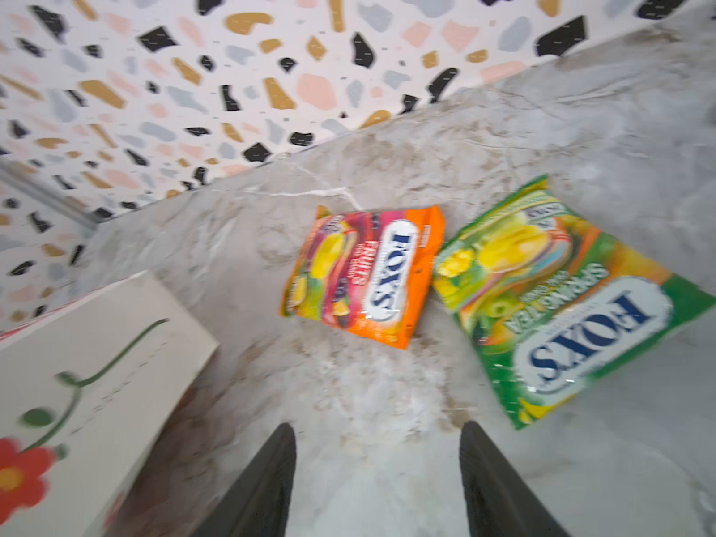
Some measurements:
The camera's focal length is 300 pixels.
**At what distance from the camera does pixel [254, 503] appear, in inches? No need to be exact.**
3 inches

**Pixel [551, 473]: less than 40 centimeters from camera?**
Yes

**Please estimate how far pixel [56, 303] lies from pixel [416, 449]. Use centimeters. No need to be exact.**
79 centimeters

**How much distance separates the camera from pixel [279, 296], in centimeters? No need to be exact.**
37 centimeters

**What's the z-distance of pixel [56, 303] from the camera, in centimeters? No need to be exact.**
66 centimeters

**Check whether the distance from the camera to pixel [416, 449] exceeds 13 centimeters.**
Yes

